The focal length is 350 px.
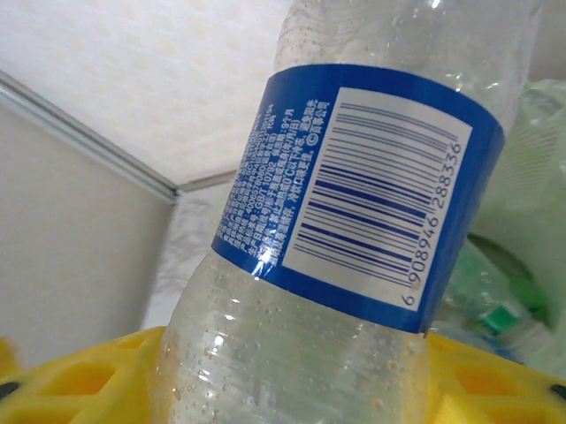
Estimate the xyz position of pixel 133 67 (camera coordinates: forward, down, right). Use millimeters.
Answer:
(560, -239, -241)

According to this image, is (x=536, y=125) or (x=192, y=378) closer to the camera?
(x=192, y=378)

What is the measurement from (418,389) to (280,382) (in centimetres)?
2.8

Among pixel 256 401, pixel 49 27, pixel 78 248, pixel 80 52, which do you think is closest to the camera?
pixel 256 401

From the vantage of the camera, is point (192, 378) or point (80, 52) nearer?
point (192, 378)

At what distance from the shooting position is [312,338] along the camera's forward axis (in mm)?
61

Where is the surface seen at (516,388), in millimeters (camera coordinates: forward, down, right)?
(65, 33, 44)

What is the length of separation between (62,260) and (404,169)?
2.562 feet

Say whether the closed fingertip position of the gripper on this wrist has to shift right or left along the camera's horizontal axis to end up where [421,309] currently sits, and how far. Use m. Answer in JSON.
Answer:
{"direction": "right", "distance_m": 0.026}

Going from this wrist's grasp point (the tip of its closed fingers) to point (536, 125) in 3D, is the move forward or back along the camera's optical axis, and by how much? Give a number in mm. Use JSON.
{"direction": "forward", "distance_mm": 113}

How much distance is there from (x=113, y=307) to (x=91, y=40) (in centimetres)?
53.6

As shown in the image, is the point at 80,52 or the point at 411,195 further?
the point at 80,52

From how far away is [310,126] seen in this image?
0.224ft

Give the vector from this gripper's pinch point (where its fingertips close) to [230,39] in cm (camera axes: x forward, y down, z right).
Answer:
(39.4, -28.4, -7.4)

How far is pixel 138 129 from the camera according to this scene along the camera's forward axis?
2.349ft

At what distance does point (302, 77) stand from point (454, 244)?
0.047 metres

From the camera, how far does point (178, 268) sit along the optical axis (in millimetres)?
752

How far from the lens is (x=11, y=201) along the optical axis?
62.7 cm

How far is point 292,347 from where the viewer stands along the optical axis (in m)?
0.061

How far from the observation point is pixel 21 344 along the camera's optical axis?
60.8 cm

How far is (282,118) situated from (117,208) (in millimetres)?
831

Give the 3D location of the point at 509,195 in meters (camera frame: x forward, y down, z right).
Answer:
(0.300, -0.017, 0.197)

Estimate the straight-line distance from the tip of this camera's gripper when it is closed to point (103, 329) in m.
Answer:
0.779

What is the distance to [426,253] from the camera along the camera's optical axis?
67 mm

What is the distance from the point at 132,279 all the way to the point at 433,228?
851mm

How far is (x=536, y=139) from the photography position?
214mm

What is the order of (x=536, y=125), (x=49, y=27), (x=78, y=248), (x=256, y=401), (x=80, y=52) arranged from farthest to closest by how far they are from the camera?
(x=78, y=248), (x=80, y=52), (x=49, y=27), (x=536, y=125), (x=256, y=401)
